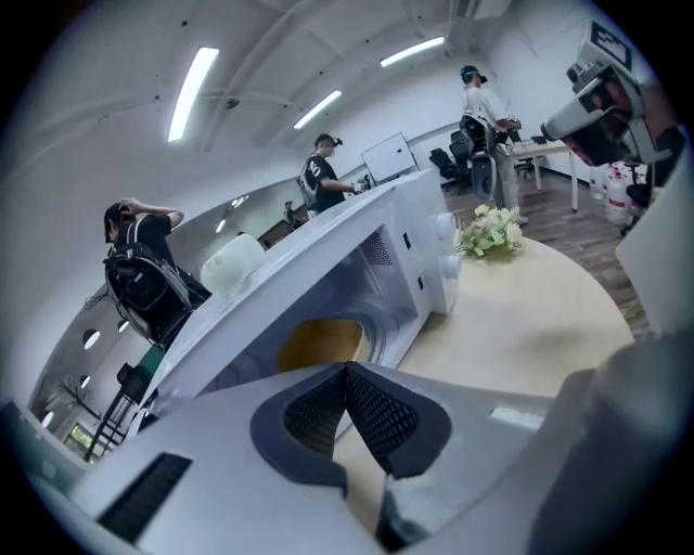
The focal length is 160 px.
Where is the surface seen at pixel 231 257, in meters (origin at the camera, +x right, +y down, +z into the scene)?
(-0.090, -0.018, 0.114)

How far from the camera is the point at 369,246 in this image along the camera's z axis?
0.24 m

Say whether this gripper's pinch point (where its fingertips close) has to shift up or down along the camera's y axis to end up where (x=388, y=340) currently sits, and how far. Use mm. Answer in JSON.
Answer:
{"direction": "down", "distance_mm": 55}

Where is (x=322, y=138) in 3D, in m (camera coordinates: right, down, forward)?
(-0.257, -1.579, 1.478)

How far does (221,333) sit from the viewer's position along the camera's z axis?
0.347ft

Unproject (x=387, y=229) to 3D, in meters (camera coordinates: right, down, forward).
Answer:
(0.052, -0.063, 0.196)

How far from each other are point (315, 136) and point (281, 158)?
4.061 feet

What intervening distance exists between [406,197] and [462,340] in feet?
0.83

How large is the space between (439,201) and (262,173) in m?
4.61

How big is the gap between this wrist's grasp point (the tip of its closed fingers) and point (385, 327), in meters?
0.20

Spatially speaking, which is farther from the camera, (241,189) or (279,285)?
(241,189)

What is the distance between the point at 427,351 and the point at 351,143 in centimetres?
531.5

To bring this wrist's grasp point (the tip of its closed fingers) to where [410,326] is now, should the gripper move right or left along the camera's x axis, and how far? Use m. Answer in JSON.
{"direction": "right", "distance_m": 0.105}

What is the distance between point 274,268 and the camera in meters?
0.13

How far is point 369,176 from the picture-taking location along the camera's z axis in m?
4.31

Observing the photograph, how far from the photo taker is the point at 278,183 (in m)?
3.84

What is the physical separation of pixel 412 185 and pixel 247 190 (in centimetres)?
411.0

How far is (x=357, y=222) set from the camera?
0.550 feet

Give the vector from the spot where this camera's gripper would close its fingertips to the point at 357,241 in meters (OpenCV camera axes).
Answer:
(0.004, -0.094, 0.060)

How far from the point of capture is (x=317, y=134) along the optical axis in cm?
386.9

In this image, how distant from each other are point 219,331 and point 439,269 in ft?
0.93

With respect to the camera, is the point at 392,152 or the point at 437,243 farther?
the point at 392,152

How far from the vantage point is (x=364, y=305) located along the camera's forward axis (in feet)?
1.17

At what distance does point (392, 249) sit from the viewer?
0.21 m

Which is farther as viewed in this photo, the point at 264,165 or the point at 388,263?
the point at 264,165

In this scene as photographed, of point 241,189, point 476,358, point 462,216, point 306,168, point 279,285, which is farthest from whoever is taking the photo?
point 241,189

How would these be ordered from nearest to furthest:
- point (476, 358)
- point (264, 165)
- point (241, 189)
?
point (476, 358), point (241, 189), point (264, 165)
